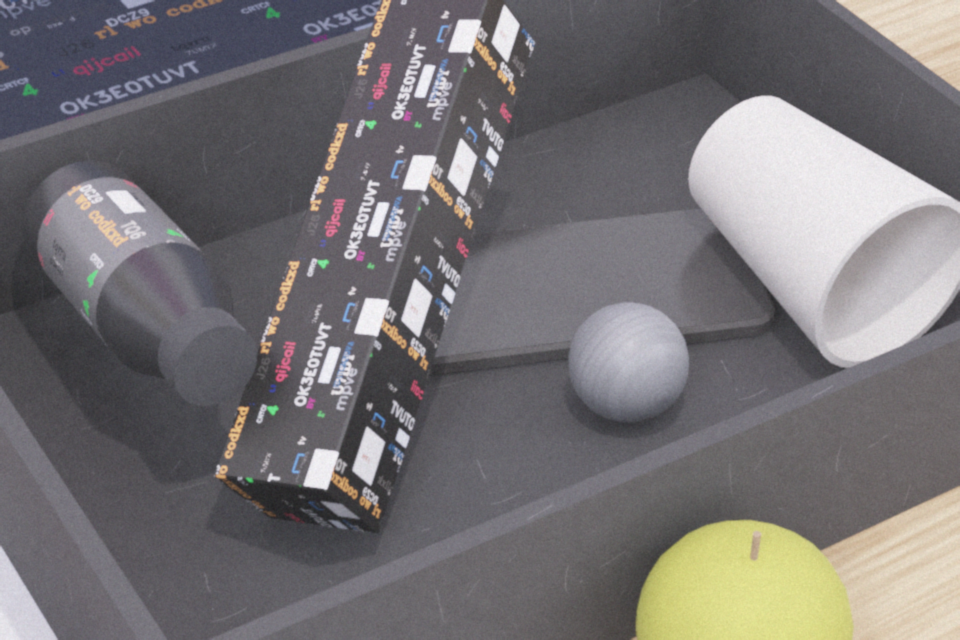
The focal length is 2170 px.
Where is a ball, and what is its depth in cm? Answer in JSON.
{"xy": [628, 362], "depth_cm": 75.2}
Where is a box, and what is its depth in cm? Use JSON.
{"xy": [377, 264], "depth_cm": 72.2}
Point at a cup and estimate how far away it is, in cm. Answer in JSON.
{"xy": [816, 221], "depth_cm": 77.3}
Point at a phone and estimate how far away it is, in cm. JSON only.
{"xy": [589, 271], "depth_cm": 83.4}
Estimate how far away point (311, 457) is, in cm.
69.7
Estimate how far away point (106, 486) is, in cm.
75.1
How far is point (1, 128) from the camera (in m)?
2.45
